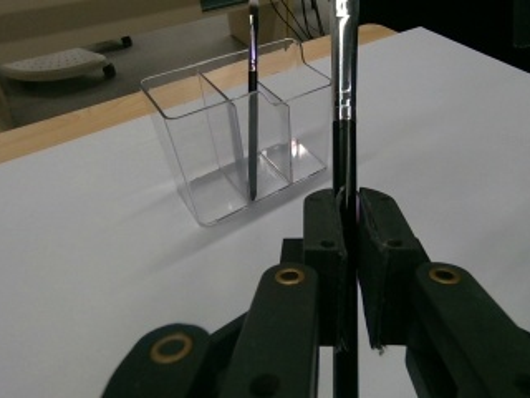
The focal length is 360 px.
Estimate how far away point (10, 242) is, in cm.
27.1
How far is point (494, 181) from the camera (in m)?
0.322
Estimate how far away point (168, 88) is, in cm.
25.4
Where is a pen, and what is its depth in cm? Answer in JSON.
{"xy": [254, 77], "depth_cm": 27.6}
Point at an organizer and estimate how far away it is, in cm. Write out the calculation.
Position in the image: (199, 95)
Endpoints: (225, 55), (274, 192)
Apparent size = sqrt((274 - 225)**2 + (192 - 55)**2) = 145 px
Real size ~ 11.4 cm
Depth = focal length * real size / apparent size = 360 * 11.4 / 145 = 28.3 cm
